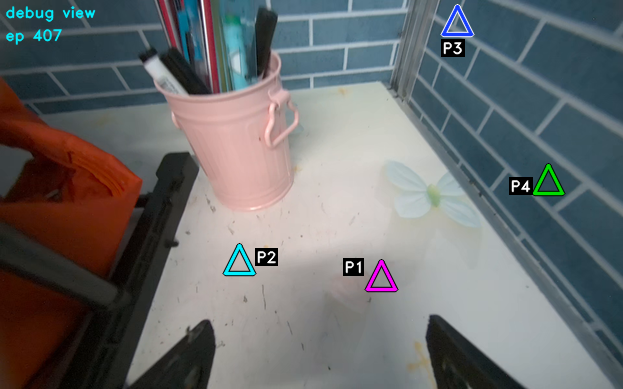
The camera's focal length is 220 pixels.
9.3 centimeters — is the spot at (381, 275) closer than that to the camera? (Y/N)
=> N
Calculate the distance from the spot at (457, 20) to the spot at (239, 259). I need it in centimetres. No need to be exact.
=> Approx. 42 centimeters
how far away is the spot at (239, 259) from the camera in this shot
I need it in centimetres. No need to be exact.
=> Approx. 20 centimeters
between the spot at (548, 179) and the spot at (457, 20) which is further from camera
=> The spot at (457, 20)
